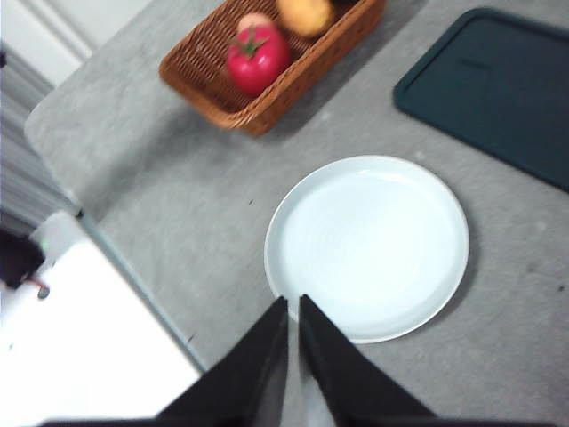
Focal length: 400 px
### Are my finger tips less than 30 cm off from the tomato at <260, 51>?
no

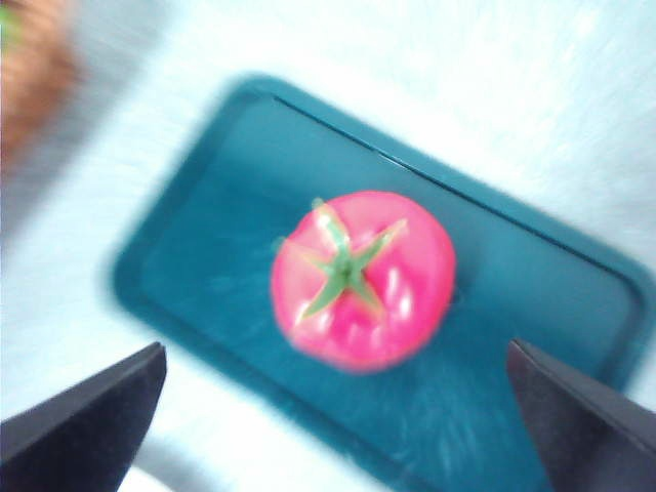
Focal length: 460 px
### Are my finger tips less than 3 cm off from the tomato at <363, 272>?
no

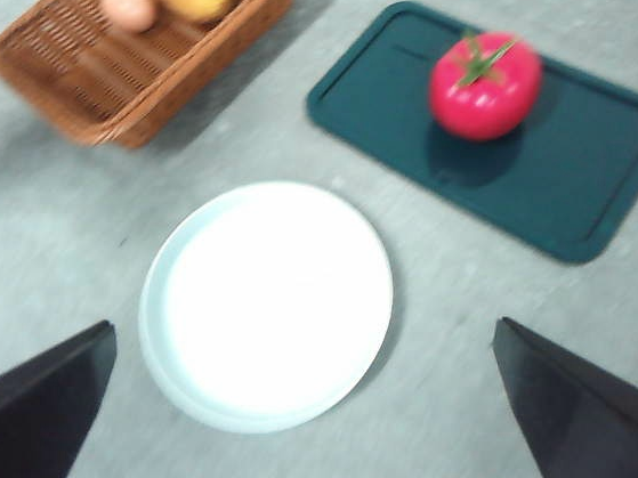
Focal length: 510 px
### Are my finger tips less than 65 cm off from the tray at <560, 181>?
yes

